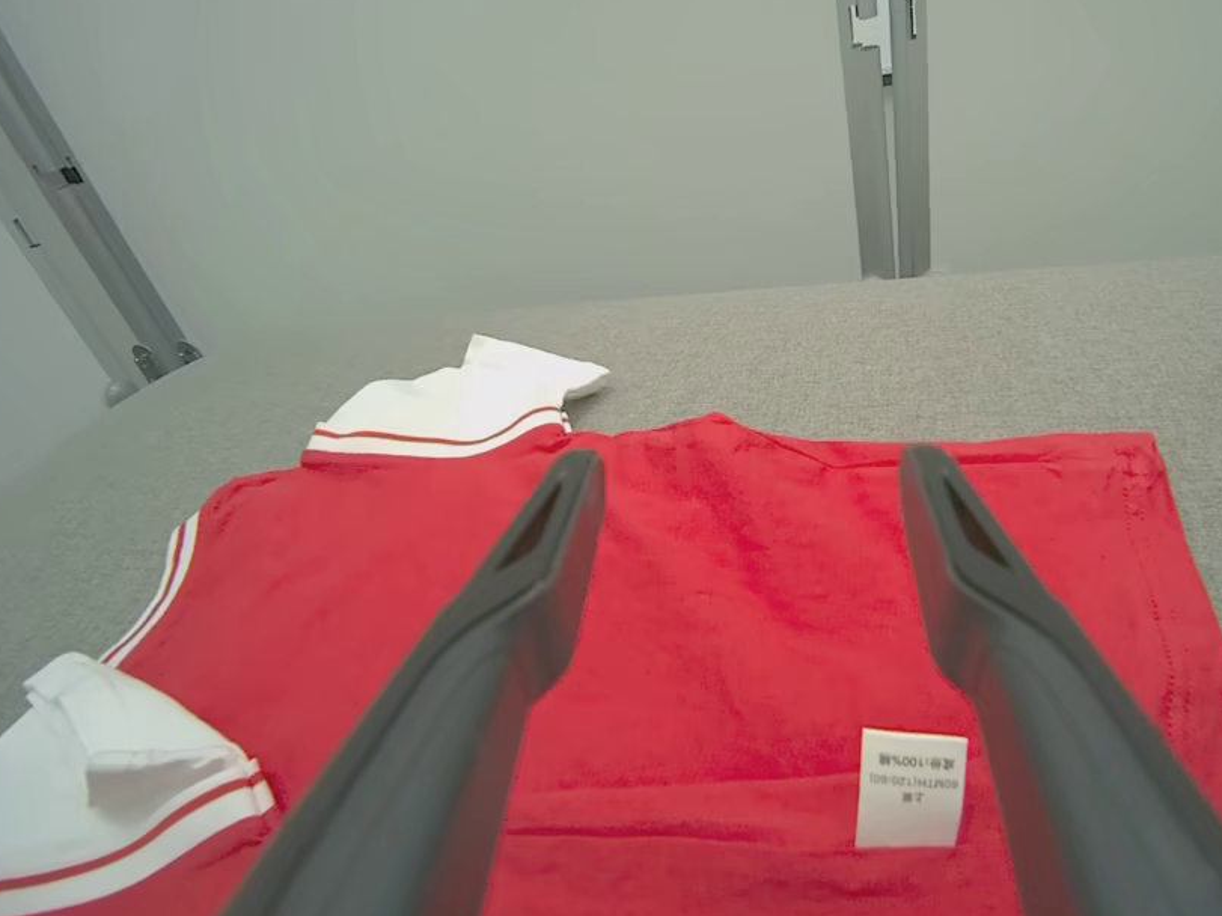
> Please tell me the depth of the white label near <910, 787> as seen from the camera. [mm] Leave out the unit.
185
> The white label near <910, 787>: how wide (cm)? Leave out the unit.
2.6
